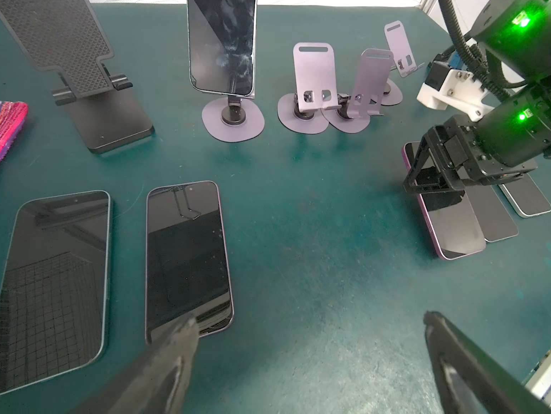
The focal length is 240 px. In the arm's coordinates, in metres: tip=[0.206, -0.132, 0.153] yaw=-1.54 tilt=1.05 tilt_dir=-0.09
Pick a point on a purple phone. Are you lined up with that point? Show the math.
Purple phone: pixel (450, 223)
Spot straight below the gripper: (272, 346)
Offset right in the picture ≈ 0.216 m
Offset up in the picture ≈ 0.125 m
Picture right, in the arm's axes = (cos(yaw), sin(yaw)) = (cos(-1.54), sin(-1.54)) = (0.031, -1.000)
Picture up, in the arm's axes = (-sin(yaw), cos(yaw)) = (1.000, 0.031)
Move = offset right · picture right + offset up · picture up = 0.216 · (0.031, -1.000) + 0.125 · (1.000, 0.031) = (0.132, -0.212) m
Target = tip + move = (0.206, -0.132) + (0.132, -0.212) = (0.338, -0.344) m
Length of the move = √(0.132² + (-0.212)²) = 0.250 m
Lined up (within 0.02 m)? 0.250 ≥ 0.02, so no
